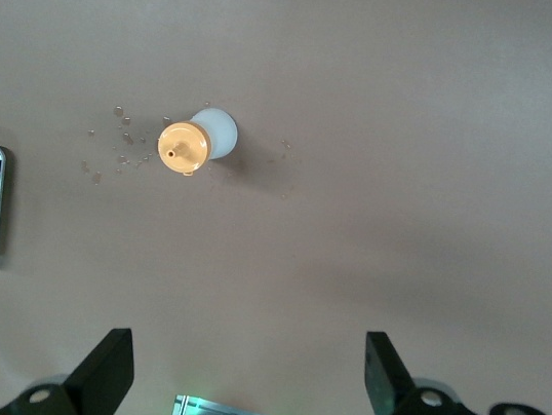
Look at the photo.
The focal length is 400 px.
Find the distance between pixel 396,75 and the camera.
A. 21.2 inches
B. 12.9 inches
A. 21.2 inches

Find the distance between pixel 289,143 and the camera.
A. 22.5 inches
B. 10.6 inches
A. 22.5 inches

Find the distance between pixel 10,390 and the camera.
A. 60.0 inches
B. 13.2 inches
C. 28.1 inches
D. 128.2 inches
C. 28.1 inches

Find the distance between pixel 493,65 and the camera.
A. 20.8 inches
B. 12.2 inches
A. 20.8 inches

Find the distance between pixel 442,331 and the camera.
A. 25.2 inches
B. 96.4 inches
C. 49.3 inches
A. 25.2 inches

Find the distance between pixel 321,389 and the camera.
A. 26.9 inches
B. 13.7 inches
A. 26.9 inches

